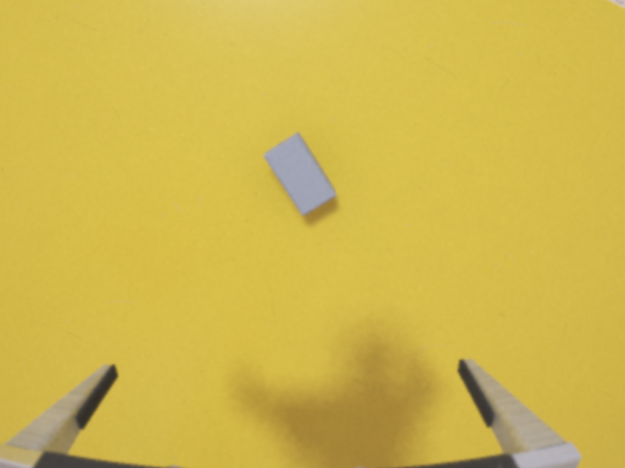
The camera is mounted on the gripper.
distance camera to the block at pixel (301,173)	22.5 cm.
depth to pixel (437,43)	22.4 cm.
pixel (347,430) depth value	30.3 cm.
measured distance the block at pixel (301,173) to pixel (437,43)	10.7 cm.
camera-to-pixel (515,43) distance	22.3 cm.
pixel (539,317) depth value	27.6 cm.
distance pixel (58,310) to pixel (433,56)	29.6 cm.
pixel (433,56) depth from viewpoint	22.6 cm.
